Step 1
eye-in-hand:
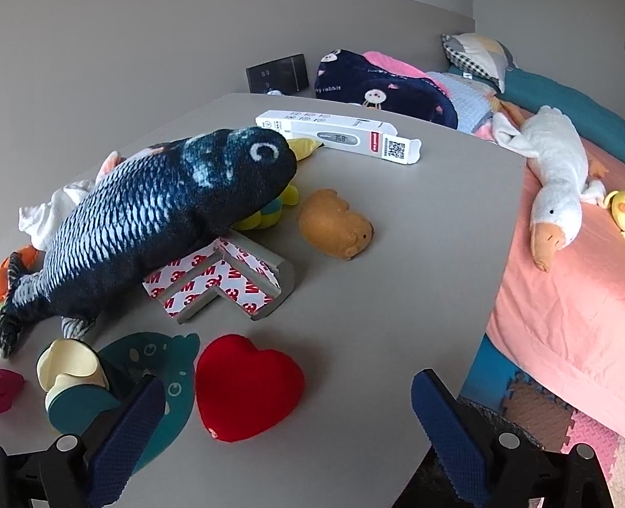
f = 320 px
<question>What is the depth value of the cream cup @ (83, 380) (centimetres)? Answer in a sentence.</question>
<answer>It's about 9.3 centimeters away.</answer>
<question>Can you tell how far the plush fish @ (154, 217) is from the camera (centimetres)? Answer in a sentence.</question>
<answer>It's 12.3 centimeters away.</answer>
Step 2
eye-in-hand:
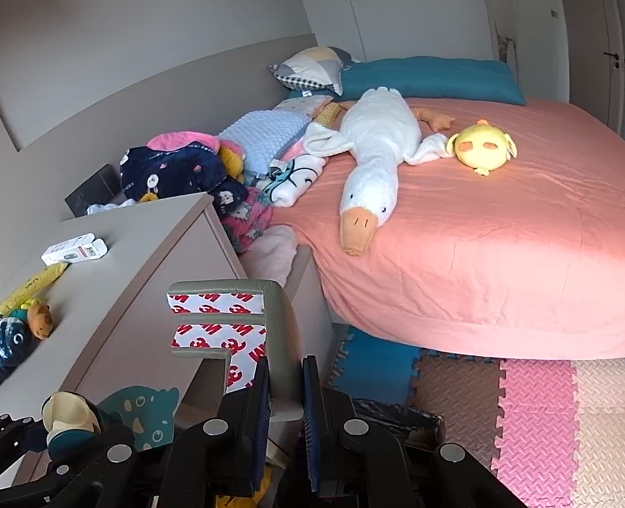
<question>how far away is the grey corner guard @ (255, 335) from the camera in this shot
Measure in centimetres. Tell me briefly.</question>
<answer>Maybe 13.9 centimeters.</answer>
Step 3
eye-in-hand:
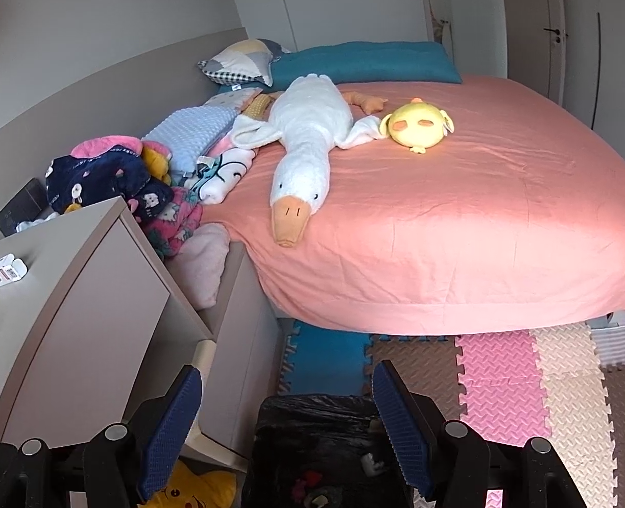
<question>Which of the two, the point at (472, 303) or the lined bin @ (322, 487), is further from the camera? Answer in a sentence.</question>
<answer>The point at (472, 303) is further.</answer>
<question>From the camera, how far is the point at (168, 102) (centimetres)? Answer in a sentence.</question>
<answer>It's 118.7 centimeters away.</answer>
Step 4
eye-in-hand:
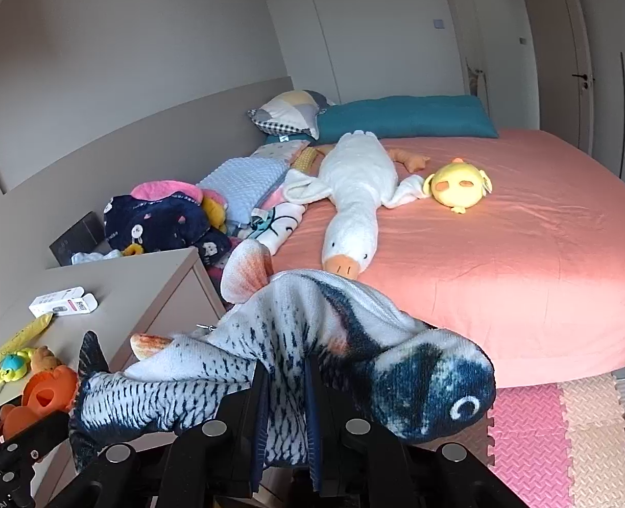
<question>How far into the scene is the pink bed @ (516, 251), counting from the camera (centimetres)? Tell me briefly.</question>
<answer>Looks like 69.7 centimeters.</answer>
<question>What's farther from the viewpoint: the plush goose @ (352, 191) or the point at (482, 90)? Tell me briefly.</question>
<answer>Probably the point at (482, 90).</answer>
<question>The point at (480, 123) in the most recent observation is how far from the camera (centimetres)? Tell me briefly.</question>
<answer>Roughly 151.9 centimeters.</answer>
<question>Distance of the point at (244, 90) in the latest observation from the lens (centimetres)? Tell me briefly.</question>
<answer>Somewhere near 166.2 centimeters.</answer>
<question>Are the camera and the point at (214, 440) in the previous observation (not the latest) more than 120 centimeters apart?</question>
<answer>no</answer>
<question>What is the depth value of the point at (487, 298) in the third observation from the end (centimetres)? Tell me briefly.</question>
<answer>70.0 centimeters or so.</answer>
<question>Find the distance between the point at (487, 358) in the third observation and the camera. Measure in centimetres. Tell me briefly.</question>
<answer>Somewhere near 82.3 centimeters.</answer>
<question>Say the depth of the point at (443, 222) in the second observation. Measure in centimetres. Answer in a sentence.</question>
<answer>It's about 69.3 centimeters away.</answer>
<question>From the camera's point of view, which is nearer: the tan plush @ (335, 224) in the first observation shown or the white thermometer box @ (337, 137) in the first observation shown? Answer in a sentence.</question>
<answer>That would be the tan plush.</answer>
